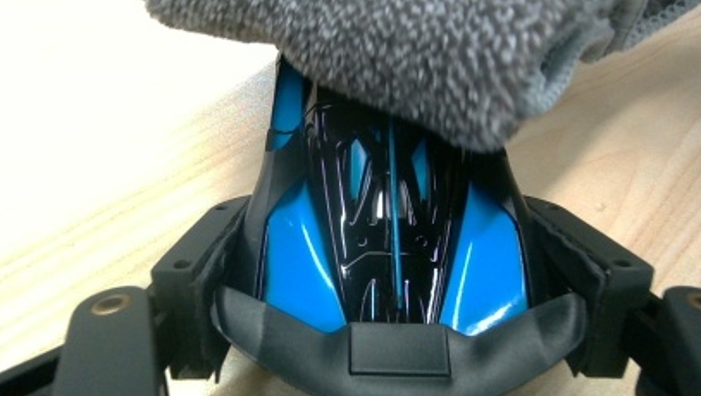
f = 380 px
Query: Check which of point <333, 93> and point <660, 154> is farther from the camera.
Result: point <660, 154>
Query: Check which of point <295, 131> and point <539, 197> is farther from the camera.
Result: point <539, 197>
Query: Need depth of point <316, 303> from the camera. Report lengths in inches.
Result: approximately 2.6 inches
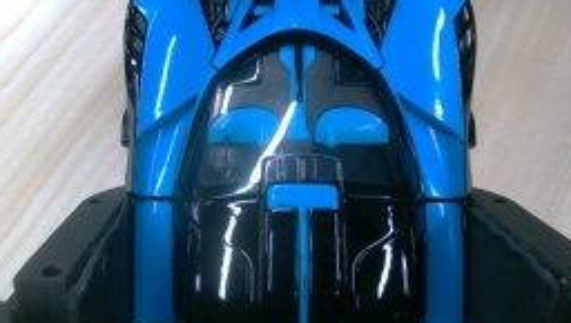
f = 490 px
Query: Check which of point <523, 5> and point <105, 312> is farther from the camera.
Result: point <523, 5>
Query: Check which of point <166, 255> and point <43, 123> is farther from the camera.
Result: point <43, 123>
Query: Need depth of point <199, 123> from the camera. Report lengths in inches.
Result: approximately 3.2 inches
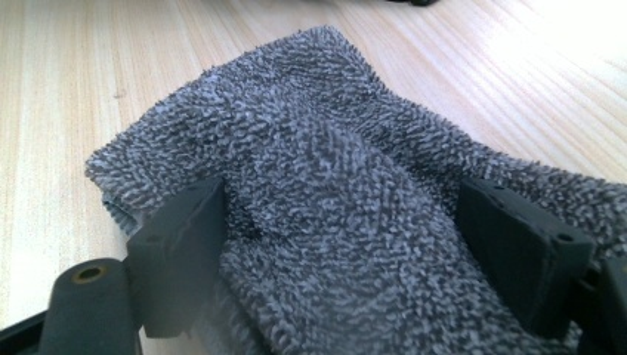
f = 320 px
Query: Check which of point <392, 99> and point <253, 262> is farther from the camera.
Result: point <392, 99>
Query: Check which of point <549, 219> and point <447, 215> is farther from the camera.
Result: point <447, 215>
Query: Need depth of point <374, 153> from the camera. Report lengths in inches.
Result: approximately 3.7 inches
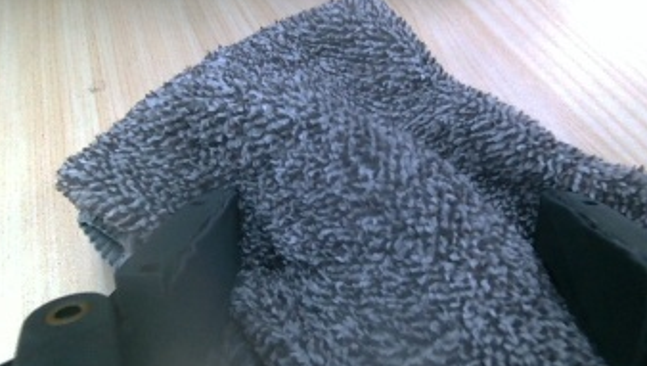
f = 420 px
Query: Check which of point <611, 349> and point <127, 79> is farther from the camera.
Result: point <127, 79>
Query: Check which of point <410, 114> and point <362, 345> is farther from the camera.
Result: point <410, 114>
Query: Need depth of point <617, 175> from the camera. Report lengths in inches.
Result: approximately 3.5 inches
